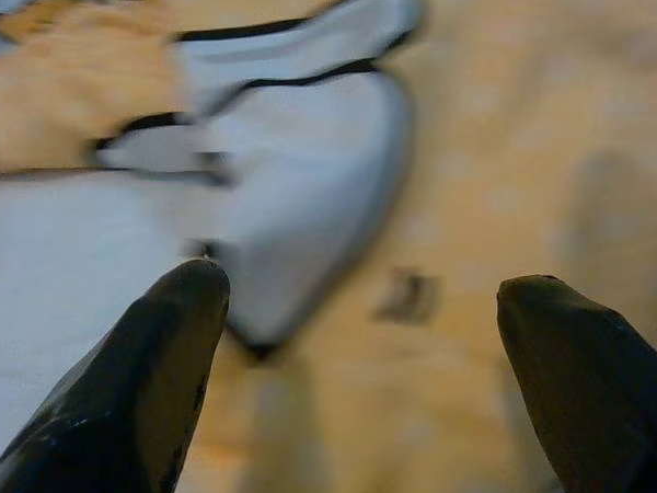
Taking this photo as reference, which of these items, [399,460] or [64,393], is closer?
[64,393]

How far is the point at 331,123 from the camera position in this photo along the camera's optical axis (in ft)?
0.505

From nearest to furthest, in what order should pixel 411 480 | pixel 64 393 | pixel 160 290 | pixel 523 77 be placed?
pixel 64 393, pixel 160 290, pixel 411 480, pixel 523 77

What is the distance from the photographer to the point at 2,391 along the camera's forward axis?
0.151m

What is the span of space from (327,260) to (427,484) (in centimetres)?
7.3

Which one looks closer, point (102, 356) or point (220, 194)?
point (102, 356)

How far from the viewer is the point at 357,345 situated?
0.143 meters

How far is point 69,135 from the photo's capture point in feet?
0.702

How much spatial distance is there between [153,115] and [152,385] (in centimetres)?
15.7

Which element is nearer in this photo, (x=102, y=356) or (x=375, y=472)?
(x=102, y=356)

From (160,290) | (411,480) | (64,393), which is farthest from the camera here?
(411,480)

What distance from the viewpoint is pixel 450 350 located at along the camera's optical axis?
0.138m

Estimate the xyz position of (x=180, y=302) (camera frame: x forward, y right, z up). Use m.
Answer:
(0.079, -0.026, -0.010)

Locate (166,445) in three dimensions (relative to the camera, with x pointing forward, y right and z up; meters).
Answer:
(0.069, -0.025, -0.031)

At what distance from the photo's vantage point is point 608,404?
64mm

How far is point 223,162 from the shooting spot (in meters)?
0.159

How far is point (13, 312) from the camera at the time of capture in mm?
169

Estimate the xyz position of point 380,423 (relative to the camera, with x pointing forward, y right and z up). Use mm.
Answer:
(132, 15, -53)

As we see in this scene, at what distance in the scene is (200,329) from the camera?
0.084 meters

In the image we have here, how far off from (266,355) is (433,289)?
2.29 inches

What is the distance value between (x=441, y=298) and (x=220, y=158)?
91 mm

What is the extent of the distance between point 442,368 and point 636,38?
13.5 centimetres

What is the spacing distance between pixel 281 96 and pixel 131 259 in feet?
0.286
